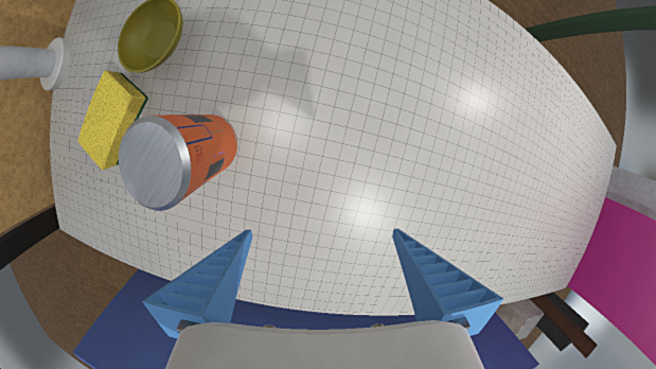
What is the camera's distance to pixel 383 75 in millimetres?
237

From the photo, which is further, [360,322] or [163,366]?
[360,322]

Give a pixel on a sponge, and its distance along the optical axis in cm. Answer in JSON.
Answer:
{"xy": [110, 118], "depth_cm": 17.9}

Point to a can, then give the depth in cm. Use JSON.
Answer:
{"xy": [174, 156], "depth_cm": 12.3}

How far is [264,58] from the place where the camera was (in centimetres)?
22.0

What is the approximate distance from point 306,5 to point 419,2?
0.139 m

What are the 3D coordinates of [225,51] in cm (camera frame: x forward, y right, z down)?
(21.2, -11.3, -14.6)

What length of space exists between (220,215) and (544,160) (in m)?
0.528

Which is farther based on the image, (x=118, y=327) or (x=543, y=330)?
(x=543, y=330)

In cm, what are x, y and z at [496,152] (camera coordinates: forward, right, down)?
(27.8, 24.5, -4.7)

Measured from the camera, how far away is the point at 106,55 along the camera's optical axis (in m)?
0.182

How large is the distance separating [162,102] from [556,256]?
0.861 m

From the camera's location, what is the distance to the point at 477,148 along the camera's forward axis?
0.273 m

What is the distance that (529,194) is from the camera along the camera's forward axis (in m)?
0.309

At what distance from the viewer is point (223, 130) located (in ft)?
0.654

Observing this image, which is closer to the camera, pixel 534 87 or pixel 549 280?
pixel 534 87

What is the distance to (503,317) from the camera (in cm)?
111.8

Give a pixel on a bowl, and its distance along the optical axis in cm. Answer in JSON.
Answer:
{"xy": [149, 35], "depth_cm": 18.6}

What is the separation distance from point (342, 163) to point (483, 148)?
203 mm

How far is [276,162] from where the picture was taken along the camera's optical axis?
0.253 m
